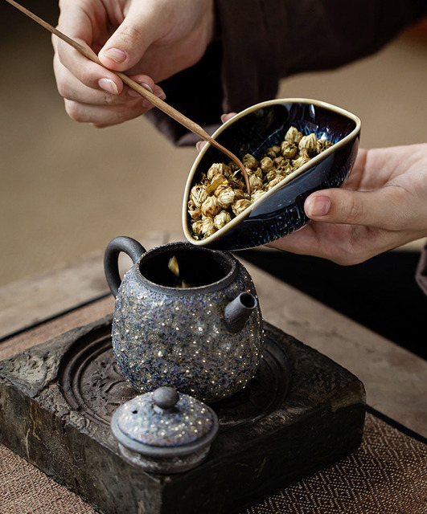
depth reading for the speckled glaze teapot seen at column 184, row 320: 58.1cm
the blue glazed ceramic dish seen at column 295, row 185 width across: 8.1cm
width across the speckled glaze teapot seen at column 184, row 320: 12.0cm
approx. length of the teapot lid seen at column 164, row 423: 6.0cm
